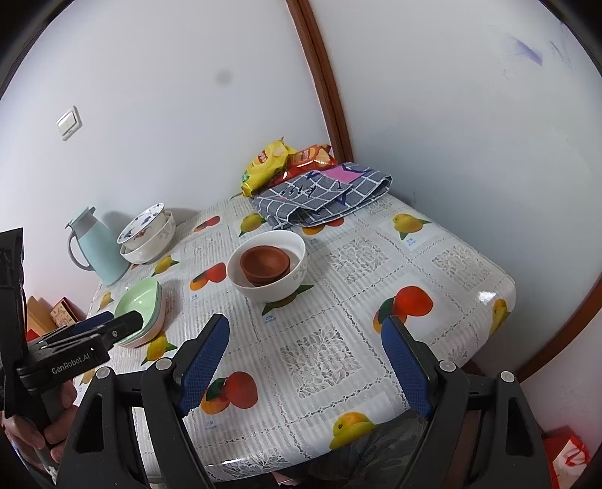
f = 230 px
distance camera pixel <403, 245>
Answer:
13.6 inches
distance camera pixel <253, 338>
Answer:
11.7 inches
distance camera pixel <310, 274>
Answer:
14.3 inches
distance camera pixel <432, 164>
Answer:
17.3 inches
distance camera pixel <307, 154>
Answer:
23.7 inches
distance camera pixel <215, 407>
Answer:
9.0 inches
